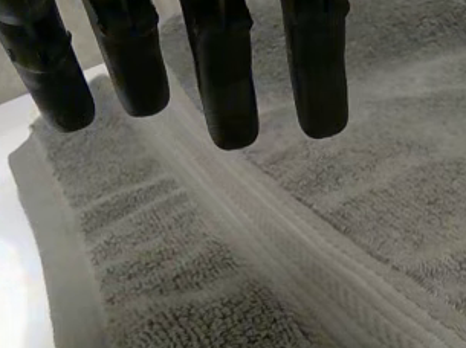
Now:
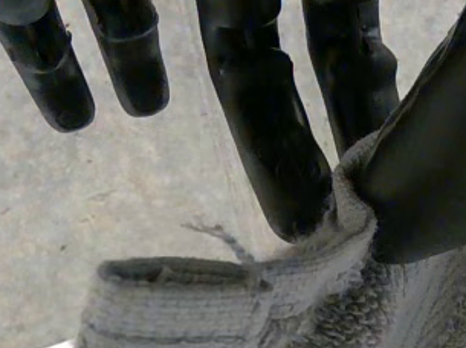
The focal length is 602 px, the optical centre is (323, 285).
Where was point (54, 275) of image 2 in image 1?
out of view
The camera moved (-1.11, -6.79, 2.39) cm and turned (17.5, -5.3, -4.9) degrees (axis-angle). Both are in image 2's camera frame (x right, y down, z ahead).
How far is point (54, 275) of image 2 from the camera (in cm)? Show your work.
In image 1: out of view, so can't triangulate
Depth ≈ 64.6 cm
